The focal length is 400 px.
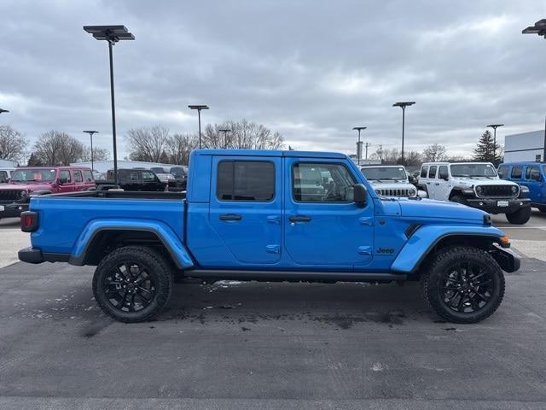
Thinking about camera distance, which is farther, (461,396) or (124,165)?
(124,165)

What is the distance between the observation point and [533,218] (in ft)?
46.6

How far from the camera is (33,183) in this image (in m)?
13.1

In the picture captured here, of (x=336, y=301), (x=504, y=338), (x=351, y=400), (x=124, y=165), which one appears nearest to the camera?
(x=351, y=400)

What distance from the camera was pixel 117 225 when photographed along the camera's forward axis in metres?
4.27

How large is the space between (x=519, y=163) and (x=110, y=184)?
18.3 meters

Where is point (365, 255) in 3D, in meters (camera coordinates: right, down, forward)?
(1.01, 0.55, 4.36)

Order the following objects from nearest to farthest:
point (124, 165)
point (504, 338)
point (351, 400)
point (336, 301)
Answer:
point (351, 400) → point (504, 338) → point (336, 301) → point (124, 165)

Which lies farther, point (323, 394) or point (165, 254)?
point (165, 254)

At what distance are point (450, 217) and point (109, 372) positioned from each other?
372 cm

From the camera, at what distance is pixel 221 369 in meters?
3.39

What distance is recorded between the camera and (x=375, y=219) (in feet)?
14.2

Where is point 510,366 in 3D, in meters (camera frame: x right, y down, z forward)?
(2.04, 1.39, 3.43)

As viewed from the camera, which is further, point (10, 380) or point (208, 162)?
point (208, 162)

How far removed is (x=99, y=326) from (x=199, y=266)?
1.23m

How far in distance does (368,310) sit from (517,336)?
154 cm

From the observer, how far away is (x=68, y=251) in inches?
175

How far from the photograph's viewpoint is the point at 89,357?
11.8ft

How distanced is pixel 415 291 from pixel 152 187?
18087 millimetres

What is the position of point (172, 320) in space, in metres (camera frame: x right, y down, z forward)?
(-1.12, 1.30, 4.47)

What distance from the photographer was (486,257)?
4281 mm

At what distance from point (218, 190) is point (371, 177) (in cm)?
937

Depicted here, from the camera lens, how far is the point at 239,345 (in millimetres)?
3850
